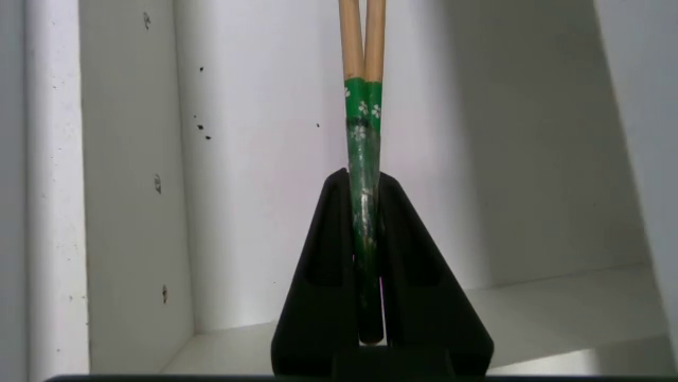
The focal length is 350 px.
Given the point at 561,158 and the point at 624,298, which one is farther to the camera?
the point at 561,158

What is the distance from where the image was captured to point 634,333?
0.15 meters

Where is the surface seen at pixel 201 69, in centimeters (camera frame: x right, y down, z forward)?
(-10.4, -9.7, 26.7)

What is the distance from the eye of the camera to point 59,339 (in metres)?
0.11

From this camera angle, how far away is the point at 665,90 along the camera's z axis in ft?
0.30

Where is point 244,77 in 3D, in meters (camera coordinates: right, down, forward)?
(-0.071, -0.090, 0.266)

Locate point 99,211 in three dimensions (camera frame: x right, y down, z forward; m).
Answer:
(-0.093, 0.007, 0.134)

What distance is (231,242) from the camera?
25.4 cm

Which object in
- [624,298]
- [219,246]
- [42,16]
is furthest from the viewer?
[219,246]

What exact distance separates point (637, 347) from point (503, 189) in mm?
149

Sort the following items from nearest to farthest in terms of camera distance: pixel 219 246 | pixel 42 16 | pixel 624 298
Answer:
pixel 42 16 < pixel 624 298 < pixel 219 246

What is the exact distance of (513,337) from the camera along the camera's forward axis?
0.16m

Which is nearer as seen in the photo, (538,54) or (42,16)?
(42,16)

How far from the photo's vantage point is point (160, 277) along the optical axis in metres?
0.19

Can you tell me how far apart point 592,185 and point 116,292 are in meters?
0.34

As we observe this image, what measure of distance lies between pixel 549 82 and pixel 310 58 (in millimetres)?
200

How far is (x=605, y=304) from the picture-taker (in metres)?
0.19

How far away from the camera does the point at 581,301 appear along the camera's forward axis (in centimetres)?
20.2

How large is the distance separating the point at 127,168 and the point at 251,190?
0.10 metres

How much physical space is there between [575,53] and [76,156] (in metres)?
0.36

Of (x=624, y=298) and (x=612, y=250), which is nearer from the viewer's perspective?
(x=624, y=298)

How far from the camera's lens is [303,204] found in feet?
0.83

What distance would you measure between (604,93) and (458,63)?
5.10 inches
